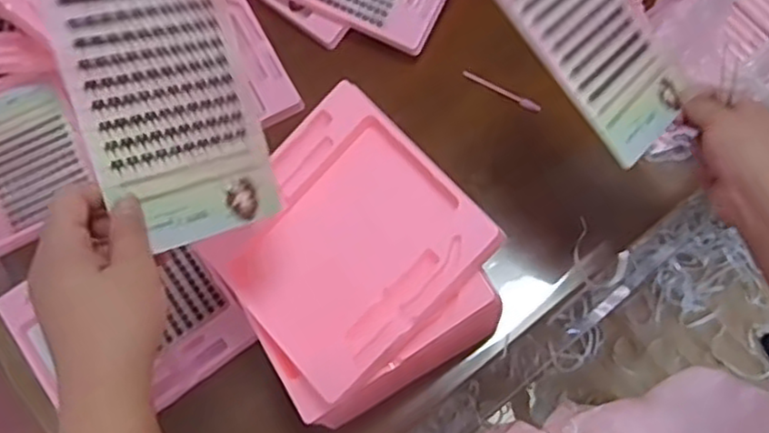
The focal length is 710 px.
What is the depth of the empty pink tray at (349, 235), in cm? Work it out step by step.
Edges: (281, 142), (479, 342)
True size parallel to the image plane ≈ 22.7 cm
Apparent size = sqrt((479 - 281)^2 + (342 - 142)^2) = 281 px
Distance = focal length * true size / apparent size = 710 * 22.7 / 281 = 57.4 cm
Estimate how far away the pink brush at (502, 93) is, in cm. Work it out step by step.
Edges: (462, 72), (540, 111)
True size parallel to the image plane ≈ 9.7 cm
Apparent size = sqrt((540 - 462)^2 + (111 - 72)^2) = 87 px
Distance = focal length * true size / apparent size = 710 * 9.7 / 87 = 79.2 cm
